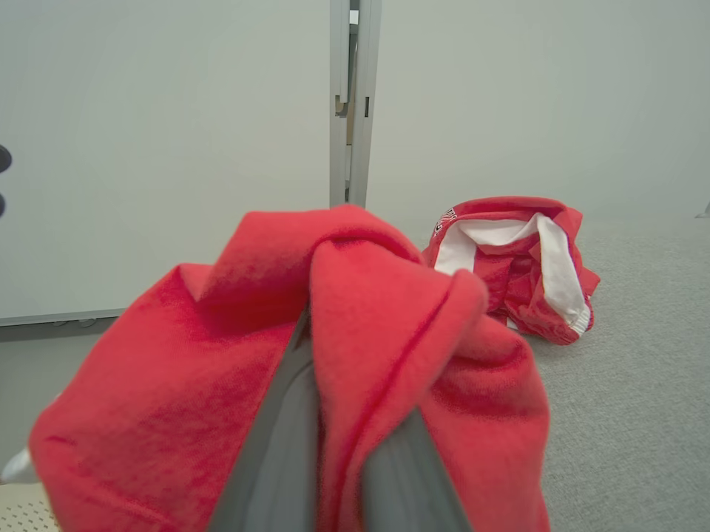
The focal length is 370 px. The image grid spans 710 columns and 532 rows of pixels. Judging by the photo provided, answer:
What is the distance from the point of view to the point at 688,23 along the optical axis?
2.371 ft

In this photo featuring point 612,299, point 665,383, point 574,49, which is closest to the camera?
point 665,383

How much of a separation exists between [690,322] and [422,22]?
58.1 cm

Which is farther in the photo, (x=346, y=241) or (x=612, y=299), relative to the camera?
(x=612, y=299)

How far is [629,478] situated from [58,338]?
1.005 m

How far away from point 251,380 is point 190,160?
2.152 feet

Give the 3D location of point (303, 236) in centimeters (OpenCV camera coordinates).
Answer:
(-1.3, -0.8, 9.4)

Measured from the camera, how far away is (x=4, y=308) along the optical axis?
0.692m

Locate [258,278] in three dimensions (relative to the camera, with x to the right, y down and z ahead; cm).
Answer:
(-2.6, 0.3, 9.6)

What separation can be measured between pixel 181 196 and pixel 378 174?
0.392m

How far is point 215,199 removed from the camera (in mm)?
692

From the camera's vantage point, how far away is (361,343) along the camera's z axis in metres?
0.074

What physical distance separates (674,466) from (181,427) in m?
0.292

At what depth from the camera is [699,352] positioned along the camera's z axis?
0.309 metres

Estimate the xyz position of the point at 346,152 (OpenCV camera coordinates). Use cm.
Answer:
(-1.7, -22.3, 71.4)

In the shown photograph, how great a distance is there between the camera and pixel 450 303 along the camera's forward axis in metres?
0.081

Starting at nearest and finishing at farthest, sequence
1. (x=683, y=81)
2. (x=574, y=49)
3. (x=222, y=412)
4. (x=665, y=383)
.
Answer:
(x=222, y=412), (x=665, y=383), (x=574, y=49), (x=683, y=81)

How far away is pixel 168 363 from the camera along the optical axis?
0.097 meters

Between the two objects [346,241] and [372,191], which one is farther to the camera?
[372,191]

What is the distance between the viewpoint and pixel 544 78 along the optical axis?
2.362 ft

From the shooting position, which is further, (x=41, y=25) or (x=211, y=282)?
(x=41, y=25)

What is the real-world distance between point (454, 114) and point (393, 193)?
0.191m

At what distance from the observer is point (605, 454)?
0.780ft
